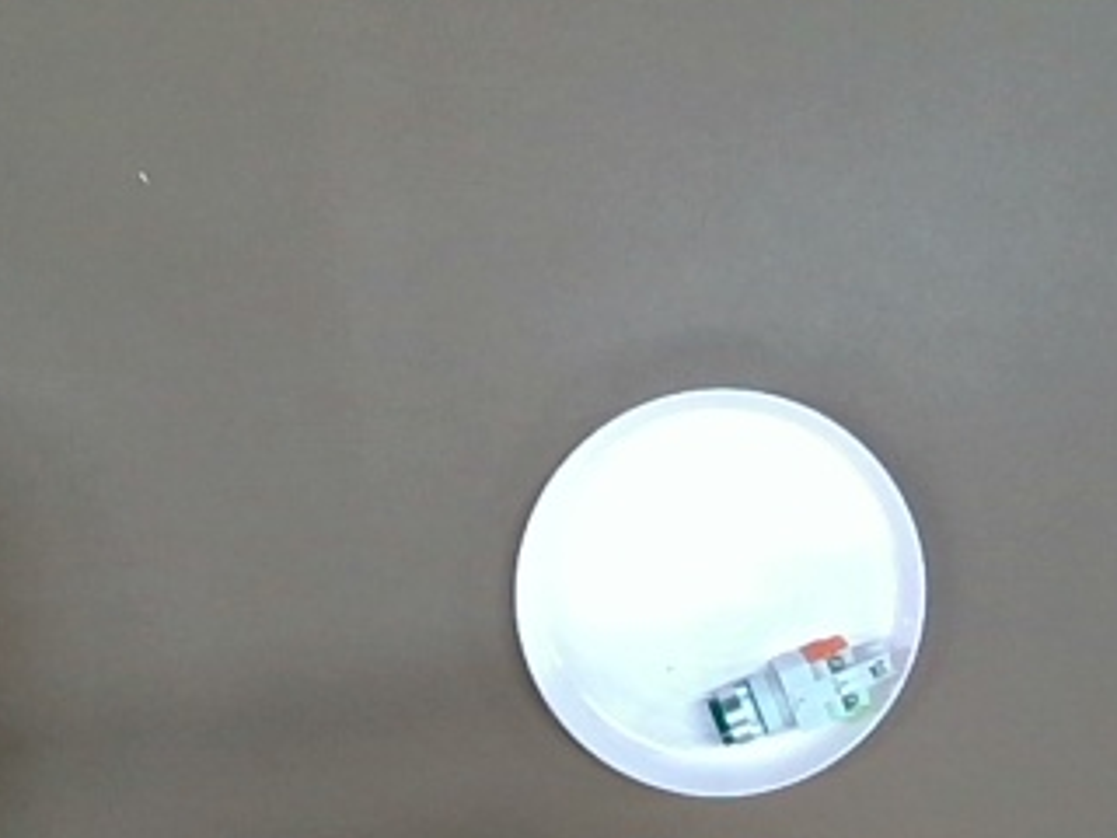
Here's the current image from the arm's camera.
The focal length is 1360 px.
**Question:** Across, is the white plate seen at 682,567 bigger than 30 centimetres?
**Answer:** No.

